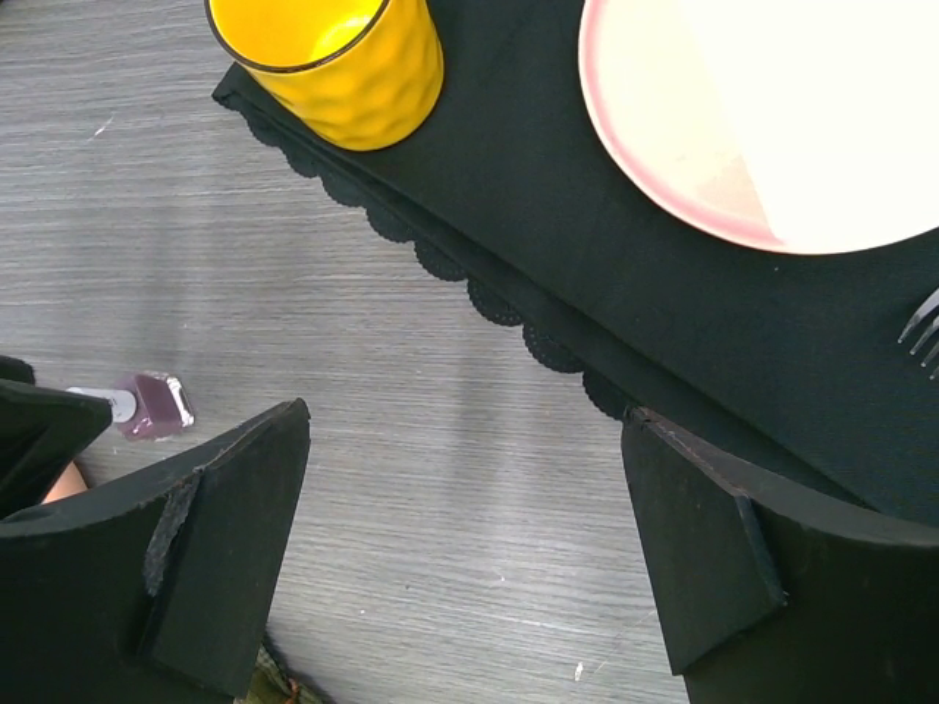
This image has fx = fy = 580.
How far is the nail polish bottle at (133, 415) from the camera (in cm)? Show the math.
True span ≈ 3.3 cm
Edges: (125, 377), (139, 439)
Span in pixels = √((139 - 125)² + (439 - 377)²) = 64 px
Distance = focal length × true span / span in pixels = 580 × 3.3 / 64 = 29.9 cm
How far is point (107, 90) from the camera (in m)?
0.364
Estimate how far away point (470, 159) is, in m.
0.295
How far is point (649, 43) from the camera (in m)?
0.278
